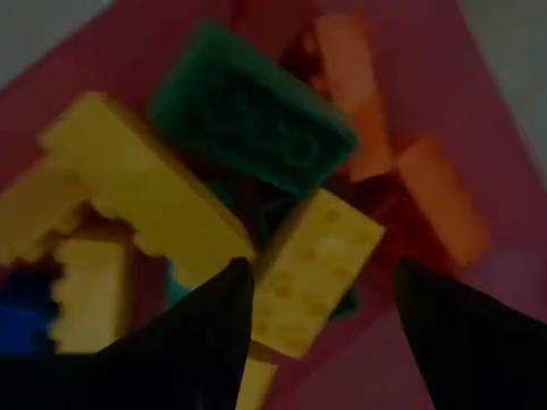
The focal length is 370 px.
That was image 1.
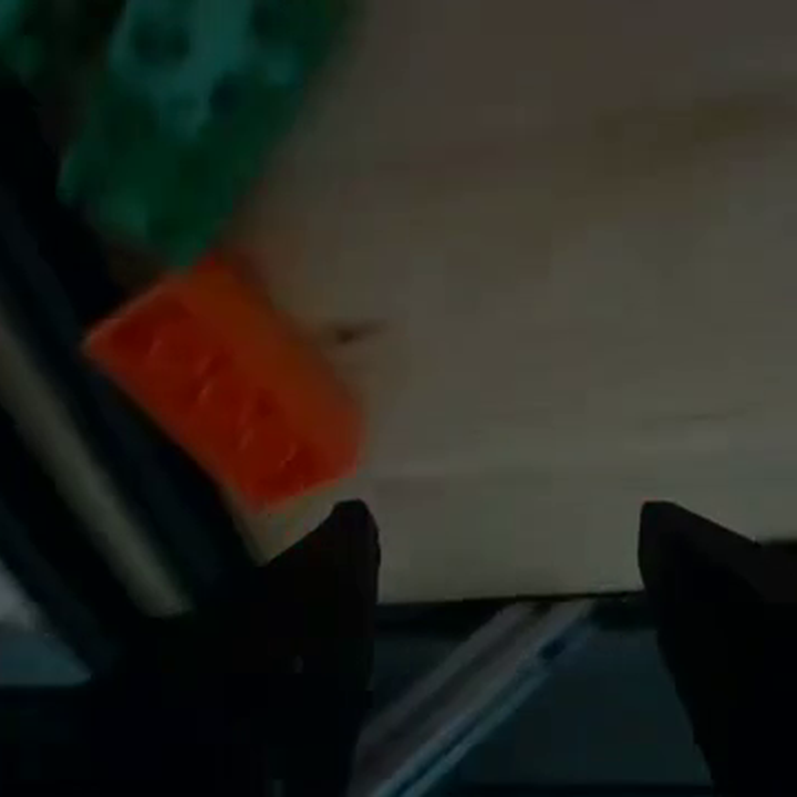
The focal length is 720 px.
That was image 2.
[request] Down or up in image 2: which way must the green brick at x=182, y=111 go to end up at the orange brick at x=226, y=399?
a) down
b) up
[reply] a
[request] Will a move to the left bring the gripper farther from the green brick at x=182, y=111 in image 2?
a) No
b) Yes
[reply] a
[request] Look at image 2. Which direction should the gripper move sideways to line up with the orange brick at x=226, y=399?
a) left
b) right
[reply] a
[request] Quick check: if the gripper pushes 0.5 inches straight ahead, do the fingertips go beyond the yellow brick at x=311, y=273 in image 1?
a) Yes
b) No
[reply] b
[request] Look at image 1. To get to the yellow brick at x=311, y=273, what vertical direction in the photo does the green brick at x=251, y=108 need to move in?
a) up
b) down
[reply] b
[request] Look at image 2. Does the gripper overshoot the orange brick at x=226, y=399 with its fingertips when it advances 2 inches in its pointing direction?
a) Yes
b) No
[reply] b
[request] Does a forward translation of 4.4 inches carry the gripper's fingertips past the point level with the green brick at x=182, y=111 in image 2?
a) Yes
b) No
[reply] a
